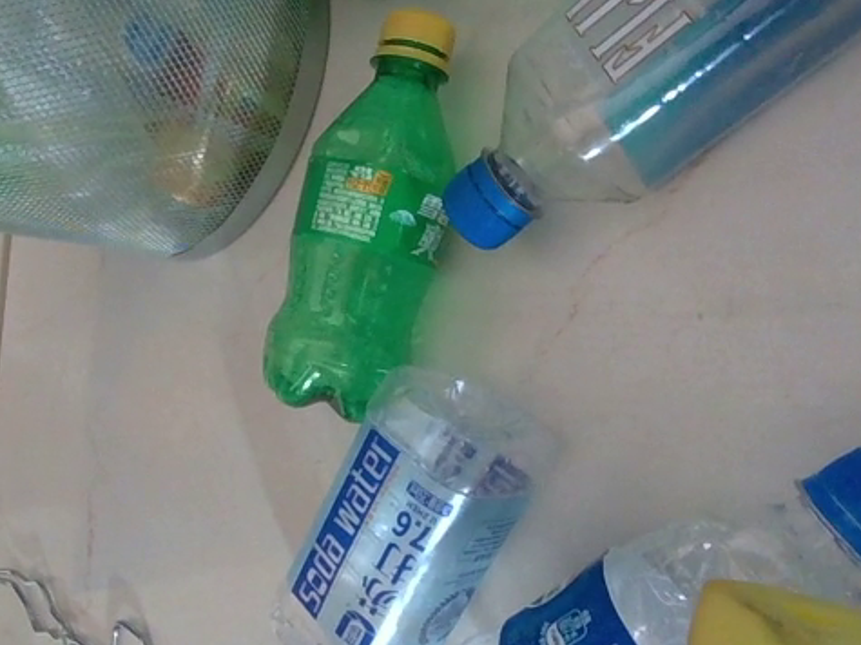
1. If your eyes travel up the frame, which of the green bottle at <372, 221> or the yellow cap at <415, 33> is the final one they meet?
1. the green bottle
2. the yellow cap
2.
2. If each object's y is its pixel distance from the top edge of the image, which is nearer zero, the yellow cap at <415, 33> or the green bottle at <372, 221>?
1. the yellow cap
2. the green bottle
1.
